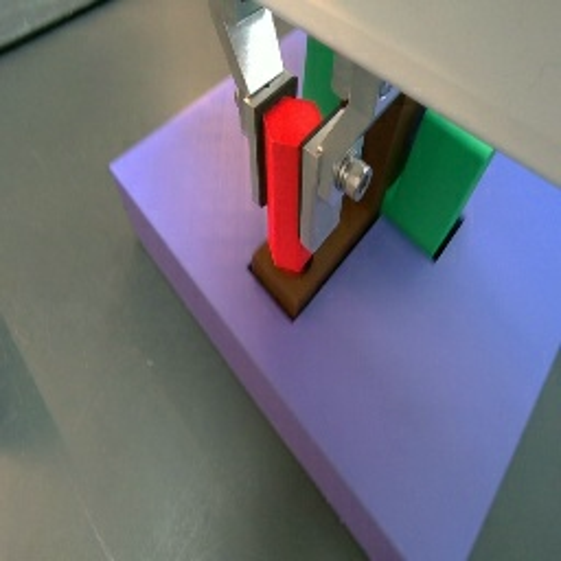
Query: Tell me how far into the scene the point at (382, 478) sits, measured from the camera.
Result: 139mm.
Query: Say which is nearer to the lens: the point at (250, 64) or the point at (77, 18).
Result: The point at (250, 64).
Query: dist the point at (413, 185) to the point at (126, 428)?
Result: 186mm.
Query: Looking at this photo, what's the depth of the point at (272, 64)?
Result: 134mm.
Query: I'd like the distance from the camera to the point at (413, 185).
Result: 171mm.
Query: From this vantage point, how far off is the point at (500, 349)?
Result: 164mm.
